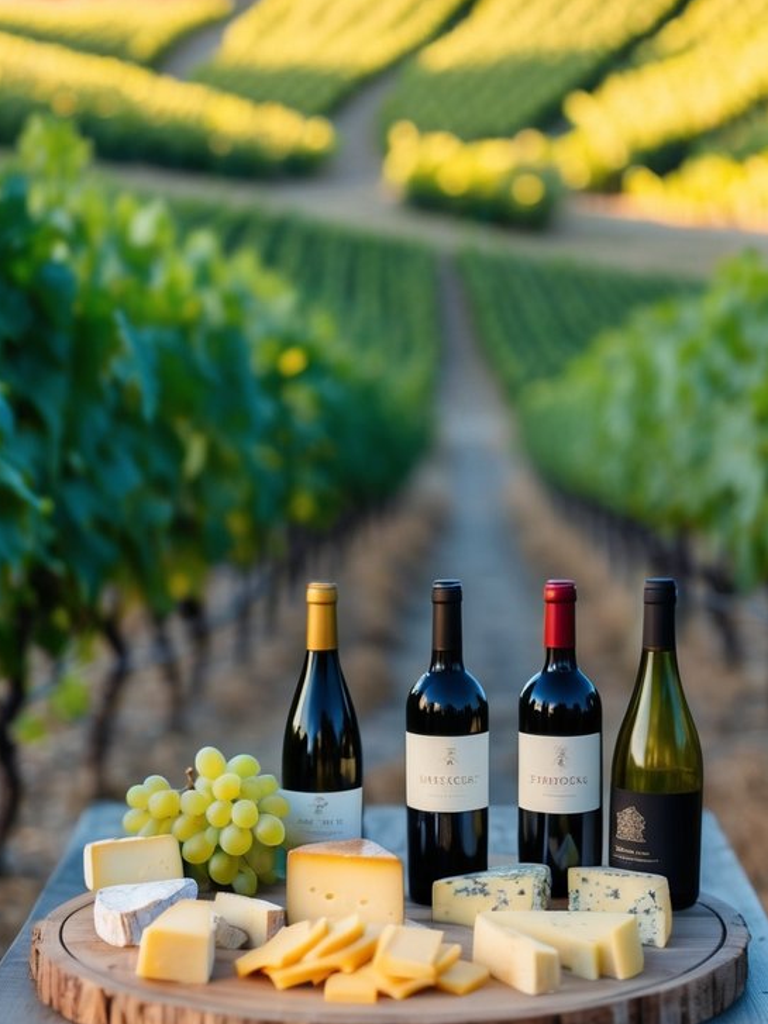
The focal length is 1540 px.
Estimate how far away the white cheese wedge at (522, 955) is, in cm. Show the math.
Opposite edges: (473, 939), (560, 981)
True size ≈ 9.9 cm
Size in pixels = √((560 - 473)² + (981 - 939)²) = 97 px
Distance from the camera = focal length × true size / size in pixels = 1540 × 9.9 / 97 = 157.2 cm
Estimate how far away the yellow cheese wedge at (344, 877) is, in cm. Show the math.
Opposite edges: (286, 882), (403, 882)
True size ≈ 13.1 cm
Size in pixels = 403 - 286 = 117 px
Distance from the camera = focal length × true size / size in pixels = 1540 × 13.1 / 117 = 172.4 cm
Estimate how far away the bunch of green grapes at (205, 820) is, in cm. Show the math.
Opposite edges: (123, 818), (287, 818)
True size ≈ 19.8 cm
Size in pixels = 287 - 123 = 164 px
Distance from the camera = focal length × true size / size in pixels = 1540 × 19.8 / 164 = 185.9 cm
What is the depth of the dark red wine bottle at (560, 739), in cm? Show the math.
Opposite edges: (560, 579), (560, 899)
True size ≈ 37.9 cm
Size in pixels = 899 - 579 = 320 px
Distance from the camera = focal length × true size / size in pixels = 1540 × 37.9 / 320 = 182.4 cm
